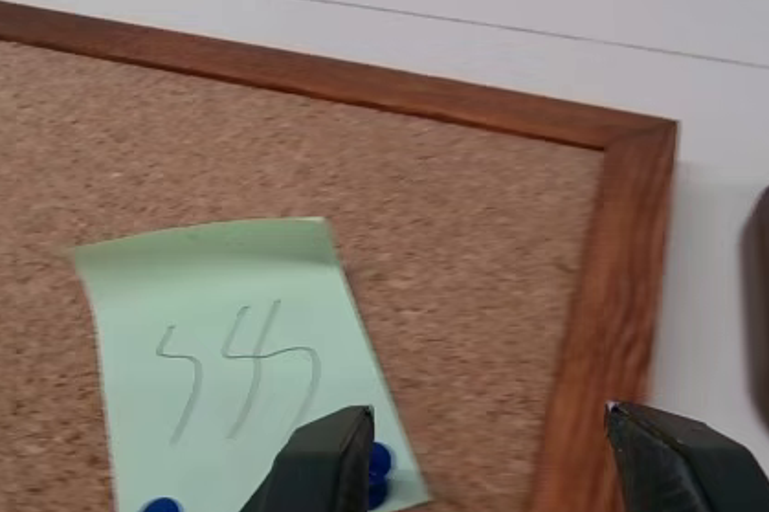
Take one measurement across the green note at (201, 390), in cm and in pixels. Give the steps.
Real size: about 5.1 cm
Edges: (106, 420), (368, 340)
Size in the image = sqrt((368 - 106)^2 + (420 - 340)^2) = 274 px
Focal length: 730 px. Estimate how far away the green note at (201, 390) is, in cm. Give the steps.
Distance = focal length * real size / size in the image = 730 * 5.1 / 274 = 13.6 cm
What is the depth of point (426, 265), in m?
0.161
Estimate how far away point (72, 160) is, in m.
0.180
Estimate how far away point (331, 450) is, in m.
0.081
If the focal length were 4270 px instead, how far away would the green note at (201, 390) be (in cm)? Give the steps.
Distance = focal length * real size / size in the image = 4270 * 5.1 / 274 = 79.5 cm
